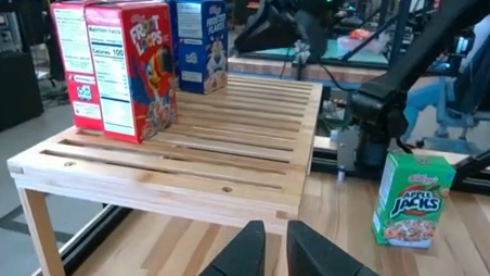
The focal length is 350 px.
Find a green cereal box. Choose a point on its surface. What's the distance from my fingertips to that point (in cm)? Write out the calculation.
Where the fingertips would meet: at (280, 238), depth: about 11.0 cm
Green cereal box: at (416, 174), depth: about 43.6 cm
Ahead = object depth - fingertip depth = 43.6 - 11.0 = 32.6 cm
Right of the fingertips: about 20.1 cm
Down from the fingertips: about -2.2 cm
Straight-line distance = sqrt(ahead^2 + right^2 + down^2) = sqrt(32.6^2 + 20.1^2 + (-2.2)^2) = 38.4 cm
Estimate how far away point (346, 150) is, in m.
0.71
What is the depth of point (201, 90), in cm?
49.2
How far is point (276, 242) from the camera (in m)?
0.48
